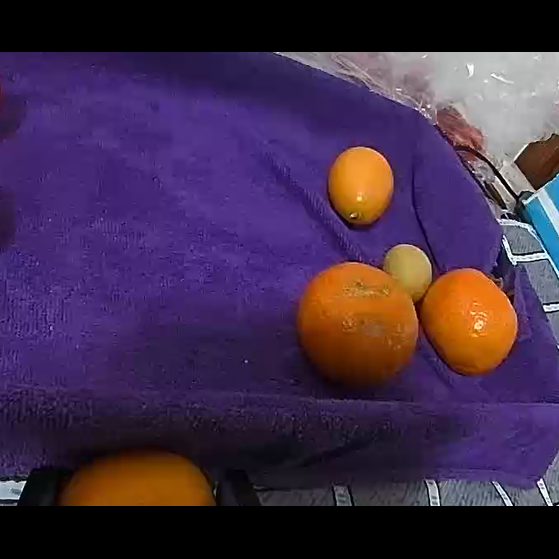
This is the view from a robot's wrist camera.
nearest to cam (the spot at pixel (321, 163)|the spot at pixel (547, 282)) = spot at pixel (321, 163)
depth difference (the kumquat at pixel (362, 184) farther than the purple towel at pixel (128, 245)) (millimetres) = 63
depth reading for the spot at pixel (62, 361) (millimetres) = 127
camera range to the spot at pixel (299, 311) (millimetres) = 171
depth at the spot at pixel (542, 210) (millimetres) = 358
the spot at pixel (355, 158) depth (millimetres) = 234
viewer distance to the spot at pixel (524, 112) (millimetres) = 433
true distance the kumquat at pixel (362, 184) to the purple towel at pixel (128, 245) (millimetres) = 114
